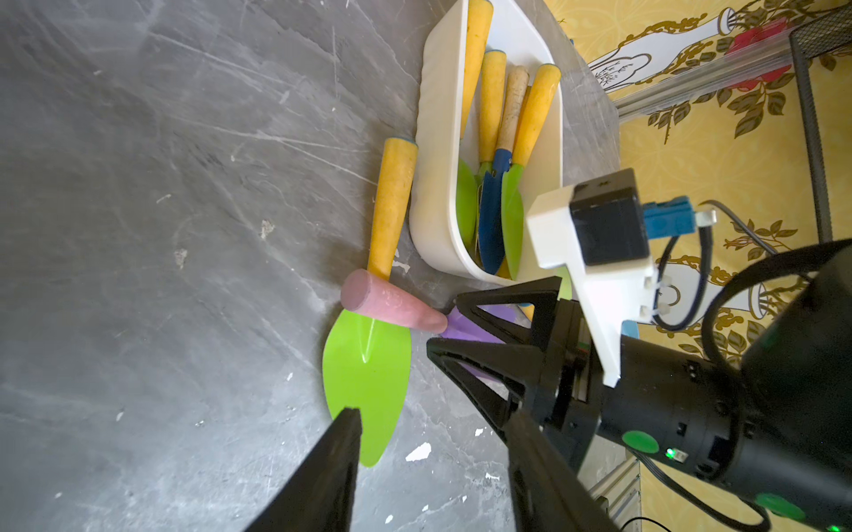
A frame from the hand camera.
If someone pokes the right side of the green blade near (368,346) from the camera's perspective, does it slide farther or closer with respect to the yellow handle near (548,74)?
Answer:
farther
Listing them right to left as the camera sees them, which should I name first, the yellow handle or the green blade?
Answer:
the yellow handle
